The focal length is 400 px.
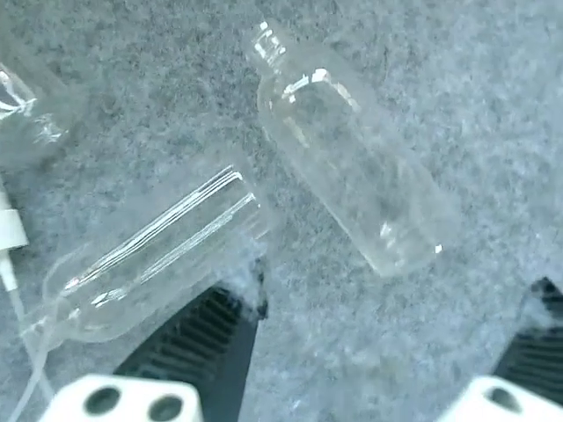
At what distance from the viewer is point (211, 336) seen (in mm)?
99

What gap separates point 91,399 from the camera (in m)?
0.07

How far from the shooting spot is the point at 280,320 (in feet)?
0.62

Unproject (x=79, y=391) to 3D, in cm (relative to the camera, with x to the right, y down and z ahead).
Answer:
(-3.8, 3.4, 7.4)

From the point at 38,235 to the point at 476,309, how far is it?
0.686ft

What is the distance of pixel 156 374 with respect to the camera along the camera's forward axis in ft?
0.27

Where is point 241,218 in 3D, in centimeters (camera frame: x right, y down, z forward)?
(-1.8, 0.4, 18.5)

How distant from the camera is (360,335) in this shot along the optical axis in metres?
0.19

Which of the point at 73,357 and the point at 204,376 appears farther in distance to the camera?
the point at 73,357

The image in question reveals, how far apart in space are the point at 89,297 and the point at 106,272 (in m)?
0.01

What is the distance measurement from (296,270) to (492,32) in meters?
0.14

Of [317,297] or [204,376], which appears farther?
[317,297]

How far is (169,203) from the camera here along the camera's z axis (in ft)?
0.60

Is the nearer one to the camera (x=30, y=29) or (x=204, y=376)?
(x=204, y=376)

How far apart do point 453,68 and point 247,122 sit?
99 mm

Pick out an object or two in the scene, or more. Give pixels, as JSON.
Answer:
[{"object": "clear uncapped bottle", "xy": [352, 168]}]

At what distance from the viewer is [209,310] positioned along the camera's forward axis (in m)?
0.11

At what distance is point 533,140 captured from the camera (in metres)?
0.19
